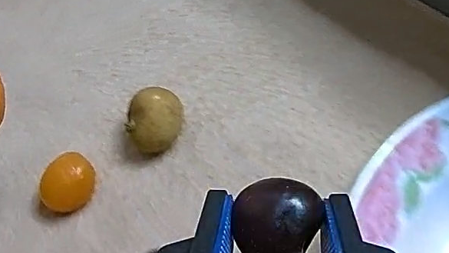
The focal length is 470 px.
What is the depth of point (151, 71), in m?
0.24
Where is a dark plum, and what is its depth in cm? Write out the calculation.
Location: (275, 222)
Endpoints: (235, 198), (311, 242)
Apparent span = sqrt((311 - 235)^2 + (242 - 198)^2) = 88 px
Real span: about 2.2 cm
Depth = focal length * real span / apparent span = 470 * 2.2 / 88 = 11.8 cm
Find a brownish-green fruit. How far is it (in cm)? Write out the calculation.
Location: (154, 119)
Endpoints: (144, 157), (164, 89)
Apparent span = sqrt((164 - 144)^2 + (157 - 89)^2) = 71 px
Real span: about 3.2 cm
Depth = focal length * real span / apparent span = 470 * 3.2 / 71 = 21.2 cm
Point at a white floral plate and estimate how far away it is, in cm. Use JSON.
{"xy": [427, 157], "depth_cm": 18.3}
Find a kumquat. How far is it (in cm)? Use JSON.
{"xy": [67, 181], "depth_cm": 18.7}
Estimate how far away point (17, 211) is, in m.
0.20
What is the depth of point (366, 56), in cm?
24.0
